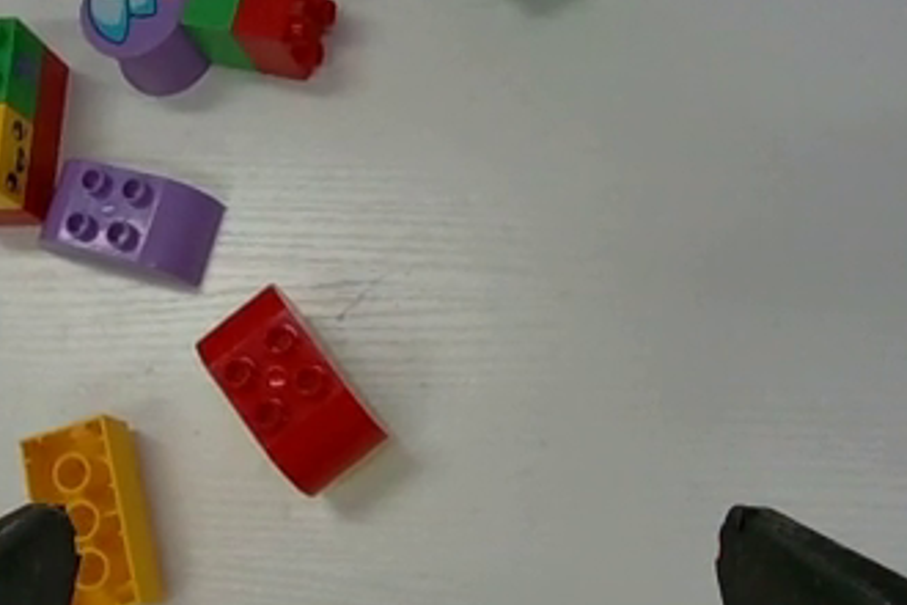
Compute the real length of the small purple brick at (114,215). ~0.056 m.
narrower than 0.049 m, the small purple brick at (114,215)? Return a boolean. True
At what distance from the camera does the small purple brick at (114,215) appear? ~0.369 m.
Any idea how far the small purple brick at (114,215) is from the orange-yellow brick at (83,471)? ~0.087 m.
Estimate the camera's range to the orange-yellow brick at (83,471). ~0.358 m.
